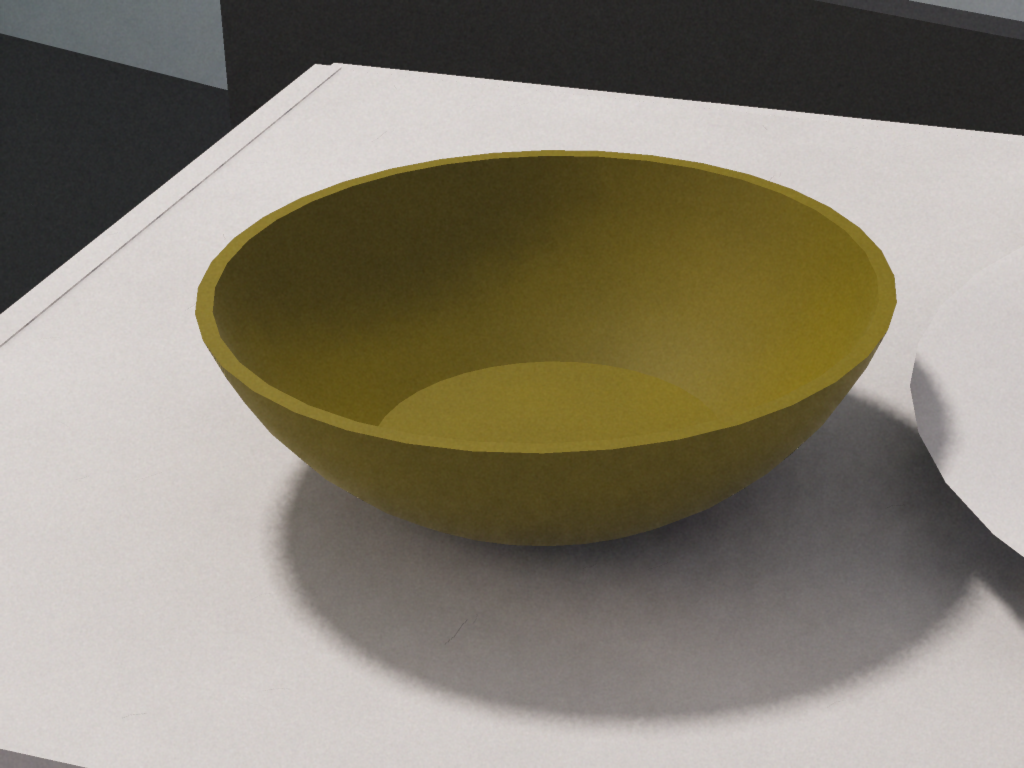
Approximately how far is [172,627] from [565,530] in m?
0.07

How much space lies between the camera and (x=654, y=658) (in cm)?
36.6

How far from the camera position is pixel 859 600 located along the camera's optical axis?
0.38 metres

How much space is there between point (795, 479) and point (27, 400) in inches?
5.79

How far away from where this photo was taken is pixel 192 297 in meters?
0.49

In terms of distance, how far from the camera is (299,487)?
416 mm

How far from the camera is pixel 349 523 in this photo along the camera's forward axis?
405 millimetres

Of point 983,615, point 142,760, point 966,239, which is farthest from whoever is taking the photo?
point 966,239

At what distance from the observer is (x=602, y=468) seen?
355mm

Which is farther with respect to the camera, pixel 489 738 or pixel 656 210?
pixel 656 210

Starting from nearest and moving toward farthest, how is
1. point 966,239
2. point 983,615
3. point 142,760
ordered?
point 142,760, point 983,615, point 966,239

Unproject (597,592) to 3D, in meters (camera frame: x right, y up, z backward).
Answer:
(0.014, -0.034, -0.383)

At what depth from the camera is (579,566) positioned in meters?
0.39

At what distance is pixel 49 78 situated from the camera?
12.982 ft

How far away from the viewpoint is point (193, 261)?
502 mm

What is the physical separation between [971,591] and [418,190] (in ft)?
0.45

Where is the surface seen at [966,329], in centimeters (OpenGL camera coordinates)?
(8.3, 1.0, -43.0)

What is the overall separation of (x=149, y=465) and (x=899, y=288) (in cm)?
15.9

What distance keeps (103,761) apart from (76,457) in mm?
94

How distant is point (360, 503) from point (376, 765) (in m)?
0.08

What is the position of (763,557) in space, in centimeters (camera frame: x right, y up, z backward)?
(4.2, -2.9, -39.1)

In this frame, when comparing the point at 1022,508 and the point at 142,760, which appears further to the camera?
the point at 1022,508
